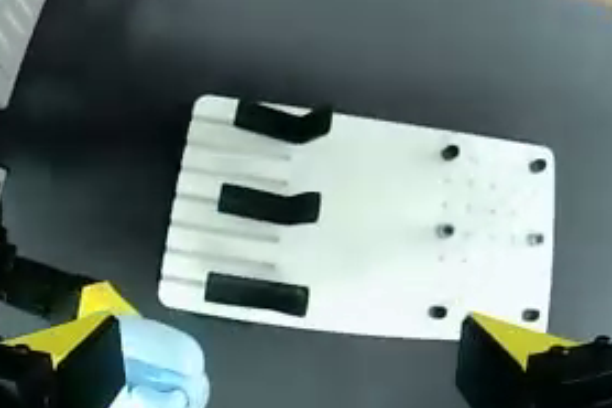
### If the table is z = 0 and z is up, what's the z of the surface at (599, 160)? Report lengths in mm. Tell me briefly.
It's 0mm up.

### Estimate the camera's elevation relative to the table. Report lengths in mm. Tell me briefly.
It's 338mm up.

